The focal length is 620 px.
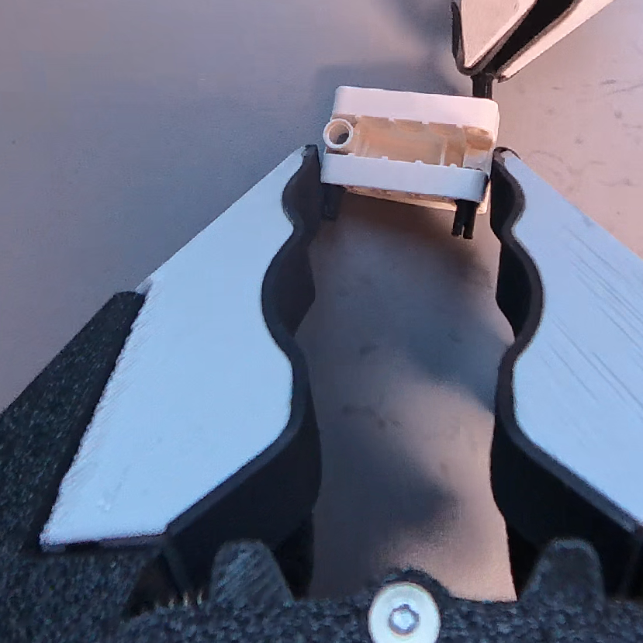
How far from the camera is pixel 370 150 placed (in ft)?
0.458

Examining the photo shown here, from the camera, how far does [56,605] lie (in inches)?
2.58

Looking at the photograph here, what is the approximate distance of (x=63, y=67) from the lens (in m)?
0.156

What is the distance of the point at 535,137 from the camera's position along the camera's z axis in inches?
5.81

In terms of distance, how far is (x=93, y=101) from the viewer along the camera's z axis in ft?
0.510

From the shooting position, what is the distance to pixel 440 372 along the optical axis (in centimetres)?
15.1

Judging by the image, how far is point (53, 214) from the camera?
0.157m
